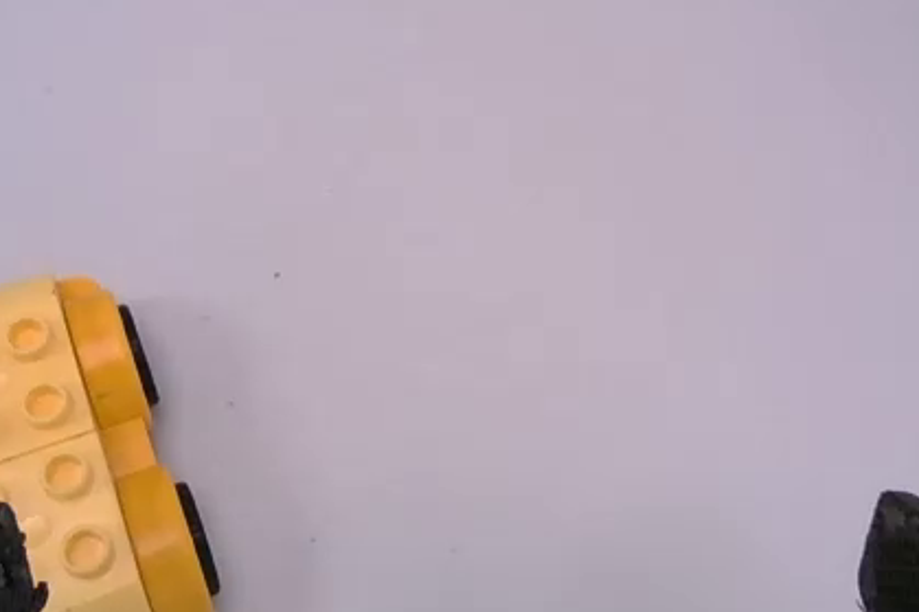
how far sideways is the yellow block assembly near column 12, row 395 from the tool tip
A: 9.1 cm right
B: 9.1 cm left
B

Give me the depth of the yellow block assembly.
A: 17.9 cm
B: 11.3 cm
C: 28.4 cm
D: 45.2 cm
A

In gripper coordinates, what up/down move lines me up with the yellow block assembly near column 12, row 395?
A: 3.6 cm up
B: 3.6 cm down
B

